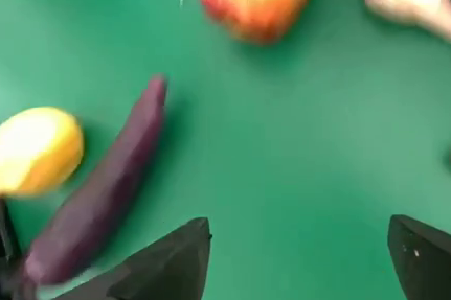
If you kept only the pixel columns with index below width / 2, would the eggplant still be visible? -> Yes.
Pulling the eggplant toward the side edge of the photo it's farthest from: right or left? -> Right.
In a 180-degree rotated copy of this photo, is the gripper to the right of the lemon? -> No.
A graduated filter darkens the photo progressively toward its bottom edge. Which of the lemon or the eggplant gets darkened more? -> The eggplant.
Turning the photo upside down by spinning it 180 degrees, on which side would the lemon appear, right or left? -> Right.
